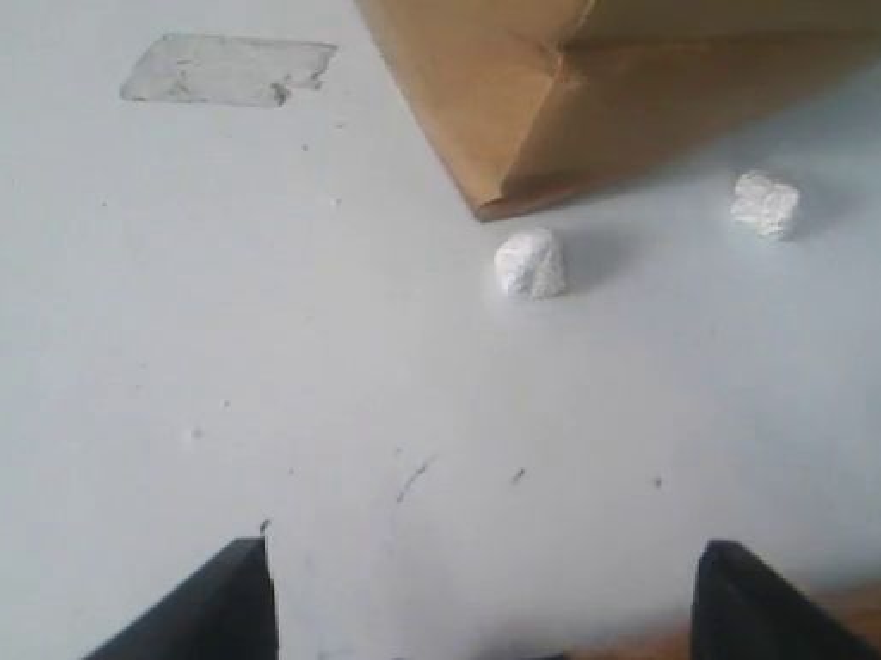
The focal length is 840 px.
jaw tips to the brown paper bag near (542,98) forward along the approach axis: 8.1 centimeters
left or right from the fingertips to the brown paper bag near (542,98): right
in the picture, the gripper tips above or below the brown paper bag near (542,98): below
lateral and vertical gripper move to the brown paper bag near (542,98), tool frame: right 1.1 centimeters; up 6.4 centimeters
